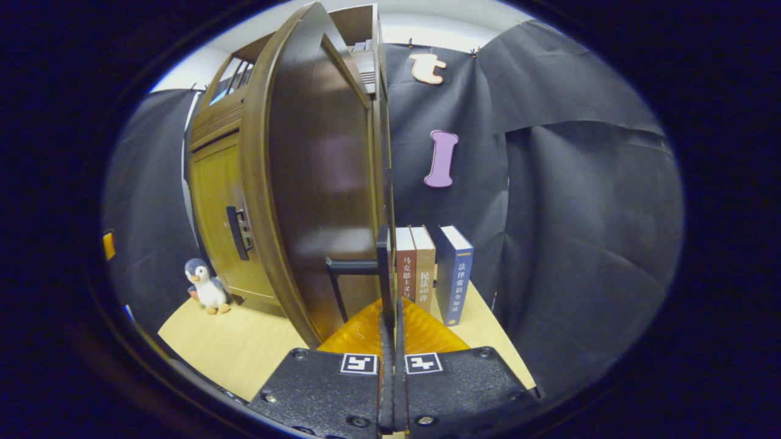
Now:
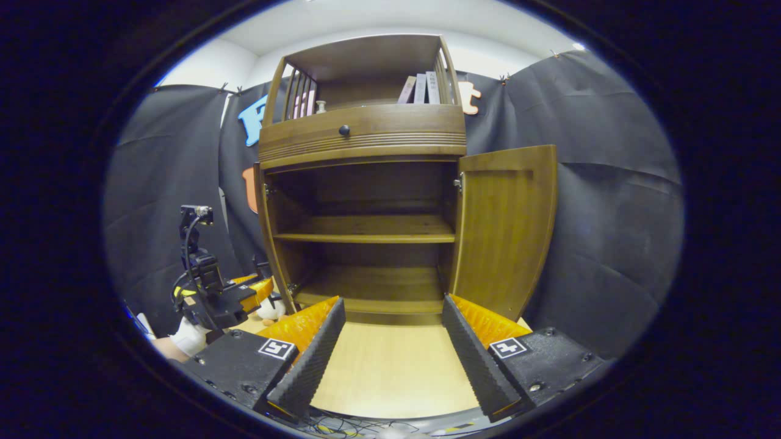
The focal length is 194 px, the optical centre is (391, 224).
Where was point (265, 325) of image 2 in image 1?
[209, 315]
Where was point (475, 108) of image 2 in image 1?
[438, 78]
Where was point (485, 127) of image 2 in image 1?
[451, 96]
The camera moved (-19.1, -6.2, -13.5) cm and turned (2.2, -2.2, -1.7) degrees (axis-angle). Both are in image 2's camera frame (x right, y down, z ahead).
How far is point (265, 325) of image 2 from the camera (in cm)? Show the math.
Match in image 1: (209, 315)
Lens distortion: too large to triangulate
Depth by eye ≈ 54.0 cm
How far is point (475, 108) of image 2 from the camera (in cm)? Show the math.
Match in image 1: (438, 78)
Lens distortion: too large to triangulate
Depth by eye ≈ 86.8 cm
